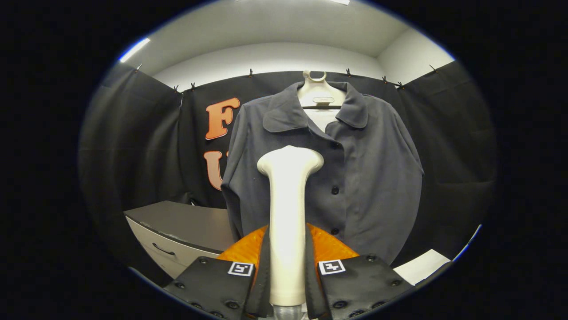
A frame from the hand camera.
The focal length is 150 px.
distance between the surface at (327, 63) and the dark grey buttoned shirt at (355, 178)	1.51 m
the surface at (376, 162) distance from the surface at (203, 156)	1.08 m
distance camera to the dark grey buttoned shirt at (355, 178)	0.26 m
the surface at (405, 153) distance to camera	0.25 m
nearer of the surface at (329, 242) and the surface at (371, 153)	the surface at (329, 242)
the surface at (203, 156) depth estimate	0.96 m
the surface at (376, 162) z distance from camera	0.26 m
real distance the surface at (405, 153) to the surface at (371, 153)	0.09 m
